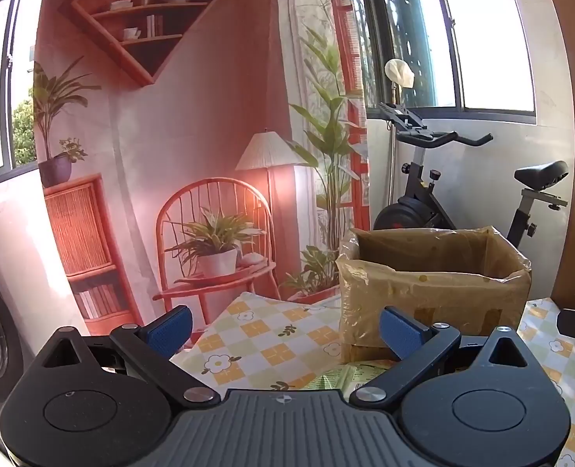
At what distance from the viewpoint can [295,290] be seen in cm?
118.0

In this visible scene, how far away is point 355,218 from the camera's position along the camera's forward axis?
1247 millimetres

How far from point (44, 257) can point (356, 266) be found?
1.188 m

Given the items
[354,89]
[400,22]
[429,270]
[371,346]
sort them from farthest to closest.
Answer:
[400,22], [354,89], [429,270], [371,346]

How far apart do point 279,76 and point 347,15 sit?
0.496m

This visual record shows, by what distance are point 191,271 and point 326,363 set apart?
594mm

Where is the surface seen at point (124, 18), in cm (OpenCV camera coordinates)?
(-50.0, -66.9, 61.1)

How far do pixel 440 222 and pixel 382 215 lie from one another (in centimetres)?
36.4

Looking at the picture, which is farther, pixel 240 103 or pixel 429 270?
pixel 240 103

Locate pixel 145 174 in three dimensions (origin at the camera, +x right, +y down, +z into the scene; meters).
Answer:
(-0.422, -0.179, 0.790)

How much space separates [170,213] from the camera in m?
0.859

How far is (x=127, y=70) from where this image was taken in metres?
0.675

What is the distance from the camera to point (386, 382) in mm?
63

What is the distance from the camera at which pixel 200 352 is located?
0.570 meters

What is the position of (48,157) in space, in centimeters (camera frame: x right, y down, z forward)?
(-69.8, -22.6, 62.1)

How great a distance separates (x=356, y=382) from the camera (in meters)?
0.319

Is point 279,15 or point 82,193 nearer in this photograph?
point 82,193

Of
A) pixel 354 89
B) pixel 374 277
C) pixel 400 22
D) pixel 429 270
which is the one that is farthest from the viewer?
pixel 400 22

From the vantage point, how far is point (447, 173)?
140.4 cm

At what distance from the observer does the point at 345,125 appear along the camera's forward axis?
1.106 m

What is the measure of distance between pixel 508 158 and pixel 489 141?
12.8 centimetres

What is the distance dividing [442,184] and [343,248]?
50.29 inches

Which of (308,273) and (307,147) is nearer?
(307,147)
